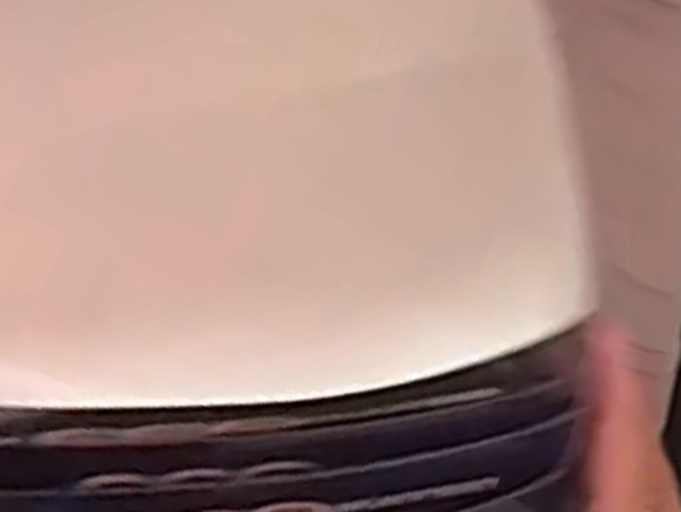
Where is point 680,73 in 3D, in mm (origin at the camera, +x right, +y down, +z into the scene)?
(102, -55, 355)

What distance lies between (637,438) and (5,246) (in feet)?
0.587

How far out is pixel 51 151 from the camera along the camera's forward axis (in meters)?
0.347

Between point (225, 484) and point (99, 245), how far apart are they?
91 mm

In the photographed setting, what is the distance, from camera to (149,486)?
28.9cm

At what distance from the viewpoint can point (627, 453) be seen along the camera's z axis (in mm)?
293

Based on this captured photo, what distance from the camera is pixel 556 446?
292mm

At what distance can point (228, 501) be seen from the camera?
11.54 inches

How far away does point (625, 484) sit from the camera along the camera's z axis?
0.291 meters

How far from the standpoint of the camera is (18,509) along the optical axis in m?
0.296

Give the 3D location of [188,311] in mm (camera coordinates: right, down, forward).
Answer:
(-41, 15, 349)

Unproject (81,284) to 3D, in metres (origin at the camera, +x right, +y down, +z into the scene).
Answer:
(-0.070, 0.008, 0.350)

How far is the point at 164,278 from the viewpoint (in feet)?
1.144

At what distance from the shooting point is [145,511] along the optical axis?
296 millimetres
